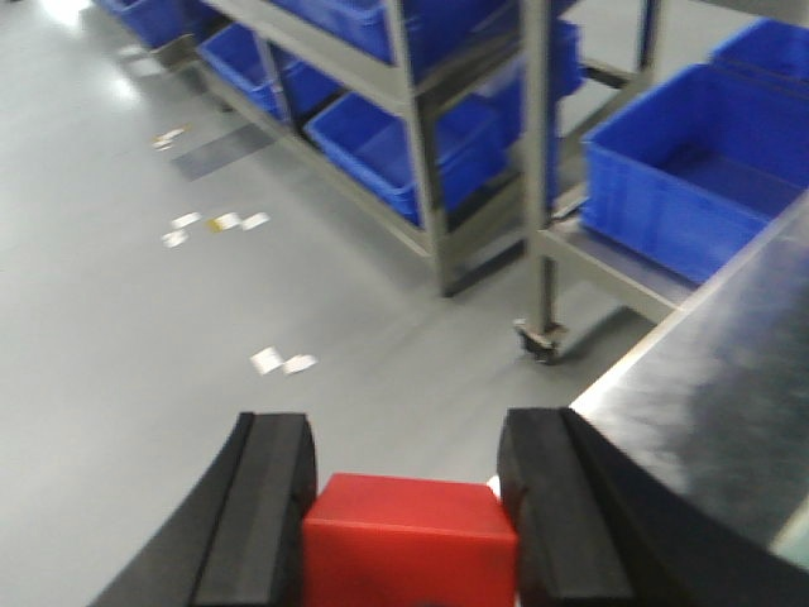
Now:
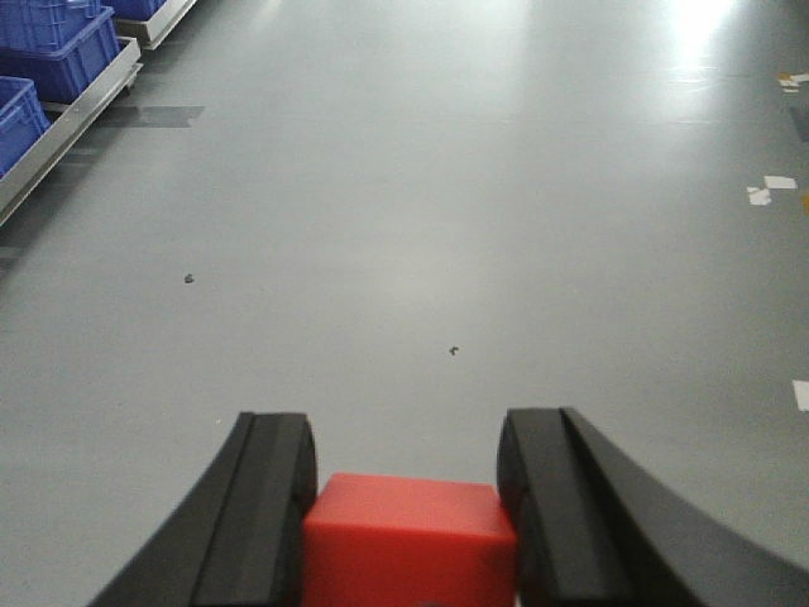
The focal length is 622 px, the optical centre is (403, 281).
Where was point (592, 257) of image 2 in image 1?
hidden
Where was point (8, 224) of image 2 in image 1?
out of view
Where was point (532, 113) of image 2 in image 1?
hidden
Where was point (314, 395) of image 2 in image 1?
[211, 406]
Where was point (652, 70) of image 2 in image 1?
hidden
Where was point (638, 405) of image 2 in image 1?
[509, 351]
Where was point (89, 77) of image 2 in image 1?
out of view
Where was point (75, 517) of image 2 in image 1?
out of view
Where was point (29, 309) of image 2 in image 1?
out of view
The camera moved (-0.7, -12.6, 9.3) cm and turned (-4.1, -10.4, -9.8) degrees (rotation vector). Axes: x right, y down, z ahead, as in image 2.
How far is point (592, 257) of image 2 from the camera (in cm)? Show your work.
Same point in image 1: hidden, so can't triangulate
Depth by eye ~ 150.7 cm
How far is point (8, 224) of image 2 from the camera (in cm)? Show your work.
Same point in image 1: out of view, so can't triangulate
Depth by eye ~ 192.0 cm
